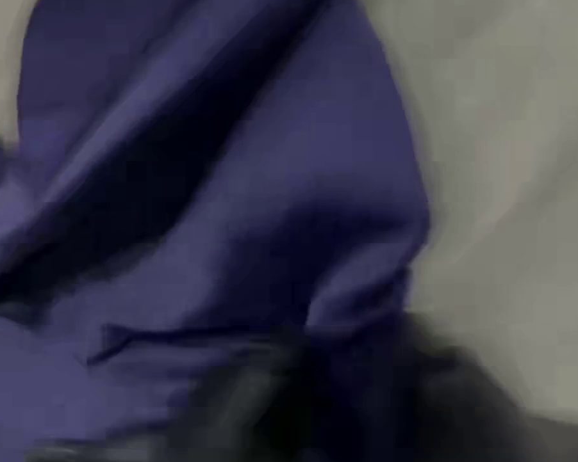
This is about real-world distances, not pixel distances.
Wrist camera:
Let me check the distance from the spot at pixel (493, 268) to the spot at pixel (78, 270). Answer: 13.9 cm
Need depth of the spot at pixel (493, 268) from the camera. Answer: 10.2 cm
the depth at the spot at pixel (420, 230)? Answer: 9.5 cm
